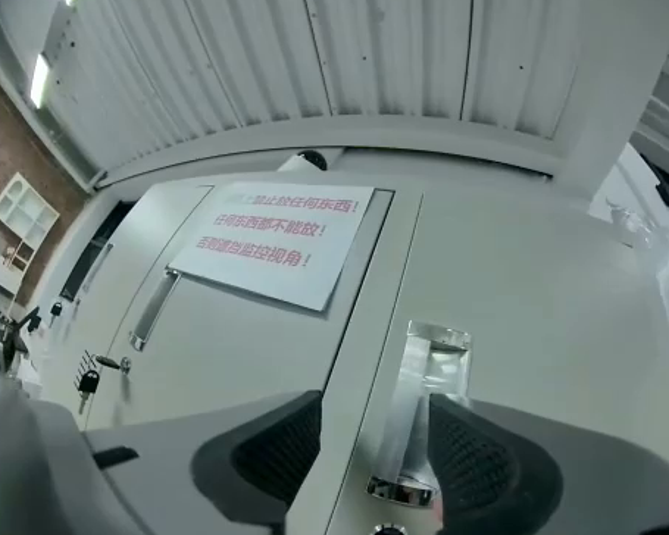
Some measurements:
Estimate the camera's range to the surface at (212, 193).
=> Roughly 13.2 in.
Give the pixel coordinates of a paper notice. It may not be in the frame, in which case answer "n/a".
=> (274, 246)
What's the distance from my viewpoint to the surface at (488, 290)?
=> Roughly 5.6 in.
